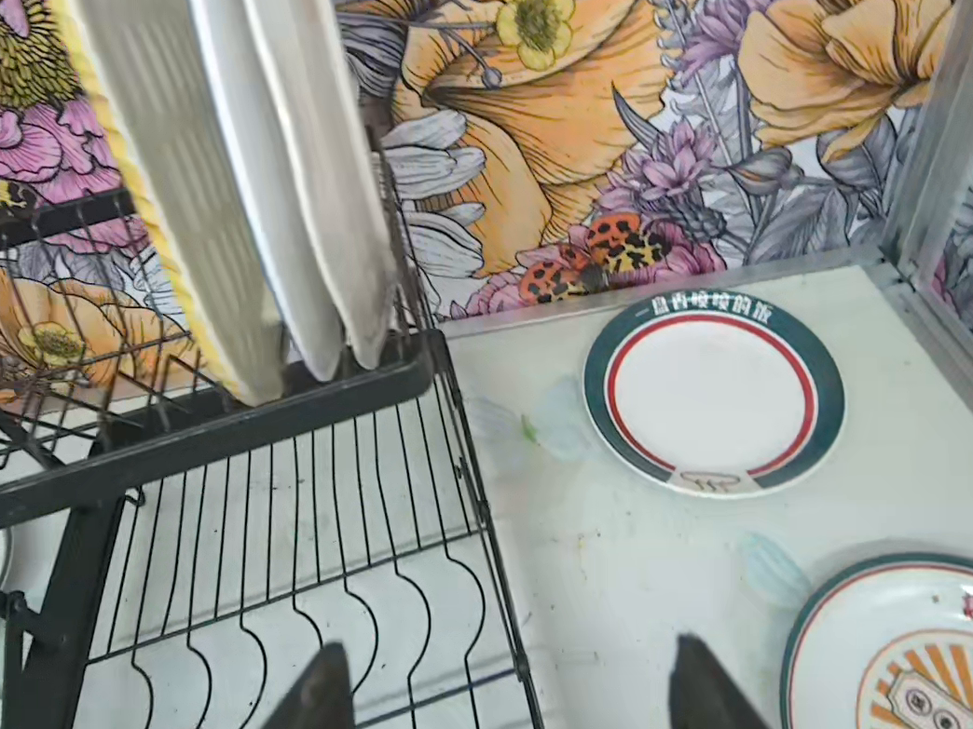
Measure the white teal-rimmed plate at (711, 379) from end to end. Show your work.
Real size ≈ 19.7 cm
Opposite edges: (584, 393), (843, 393)
Size in the image = 843 - 584 = 259 px
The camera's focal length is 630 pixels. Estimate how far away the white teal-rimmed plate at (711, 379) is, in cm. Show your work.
Distance = focal length * real size / size in the image = 630 * 19.7 / 259 = 47.9 cm
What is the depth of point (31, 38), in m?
0.44
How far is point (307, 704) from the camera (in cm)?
7.9
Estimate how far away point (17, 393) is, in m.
0.65
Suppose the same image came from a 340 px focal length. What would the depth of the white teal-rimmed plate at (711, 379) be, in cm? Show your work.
Distance = focal length * real size / size in the image = 340 * 19.7 / 259 = 25.9 cm
